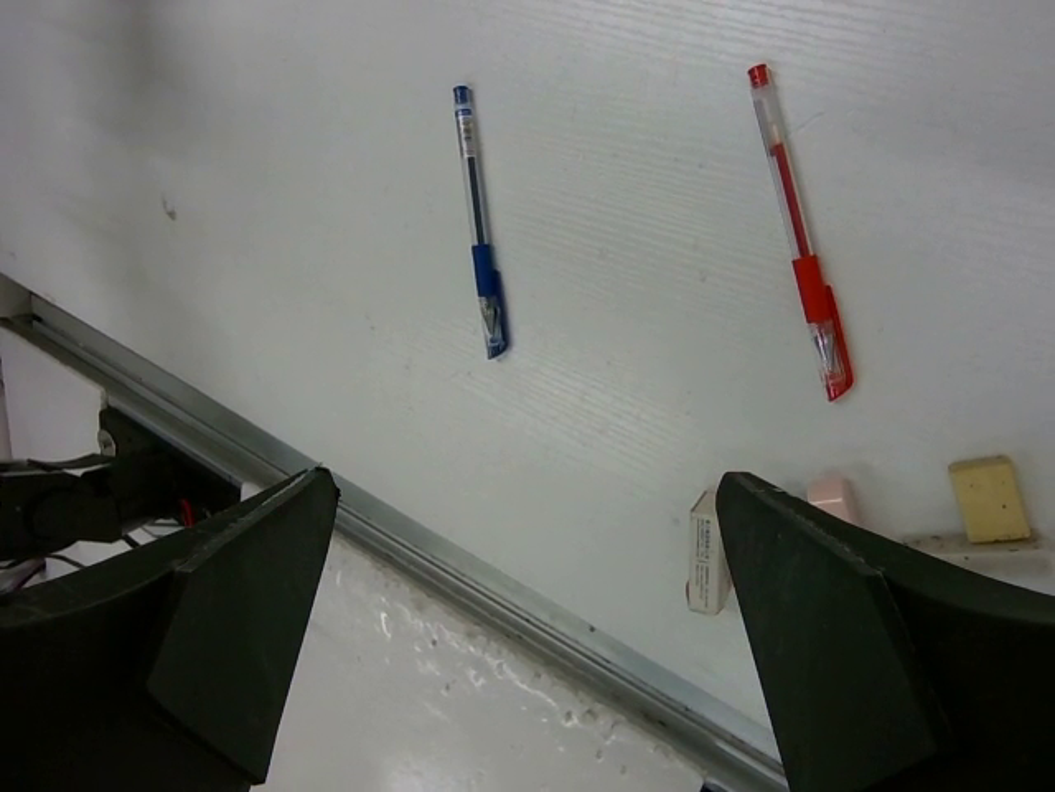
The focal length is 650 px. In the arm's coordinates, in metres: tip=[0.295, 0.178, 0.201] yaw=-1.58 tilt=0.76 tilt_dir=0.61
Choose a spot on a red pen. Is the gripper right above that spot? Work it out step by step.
Red pen: pixel (815, 292)
Going straight down, the gripper lands at: (725, 344)
Gap right in the picture ≈ 0.038 m
Gap up in the picture ≈ 0.027 m
Picture right, in the arm's axes = (cos(yaw), sin(yaw)) = (cos(-1.58), sin(-1.58)) = (-0.009, -1.000)
Picture up, in the arm's axes = (-sin(yaw), cos(yaw)) = (1.000, -0.009)
Move = gap right × picture right + gap up × picture up = 0.038 × (-0.009, -1.000) + 0.027 × (1.000, -0.009) = (0.027, -0.038) m
New position = tip + move = (0.295, 0.178) + (0.027, -0.038) = (0.322, 0.140) m
Distance to move = √(0.027² + (-0.038)²) = 0.047 m
Lined up (within 0.02 m)? 0.047 ≥ 0.02, so no
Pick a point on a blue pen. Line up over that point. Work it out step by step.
Blue pen: pixel (488, 281)
Going straight down, the gripper lands at: (725, 344)
Gap right in the picture ≈ -0.131 m
Gap up in the picture ≈ 0.027 m
Picture right, in the arm's axes = (cos(yaw), sin(yaw)) = (cos(-1.58), sin(-1.58)) = (-0.009, -1.000)
Picture up, in the arm's axes = (-sin(yaw), cos(yaw)) = (1.000, -0.009)
Move = gap right × picture right + gap up × picture up = -0.131 × (-0.009, -1.000) + 0.027 × (1.000, -0.009) = (0.028, 0.131) m
New position = tip + move = (0.295, 0.178) + (0.028, 0.131) = (0.323, 0.309) m
Distance to move = √(0.028² + 0.131²) = 0.134 m
Lined up to begin with (within 0.02 m)? 0.134 ≥ 0.02, so no
